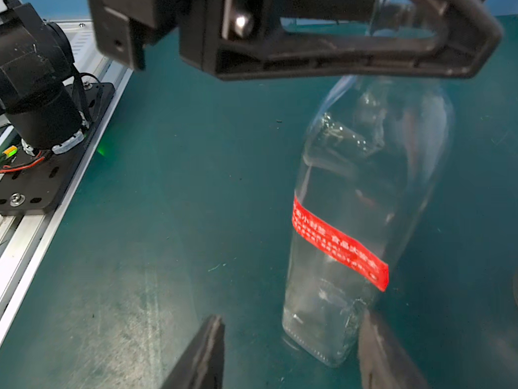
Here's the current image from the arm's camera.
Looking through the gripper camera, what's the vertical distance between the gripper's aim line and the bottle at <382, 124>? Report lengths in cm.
Up 4.3 cm.
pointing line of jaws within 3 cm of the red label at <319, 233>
Yes.
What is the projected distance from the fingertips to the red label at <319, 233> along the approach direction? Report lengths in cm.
Roughly 5.6 cm.
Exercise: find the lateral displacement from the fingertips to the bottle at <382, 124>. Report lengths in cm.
Right 3.3 cm.
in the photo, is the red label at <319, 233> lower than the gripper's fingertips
No.
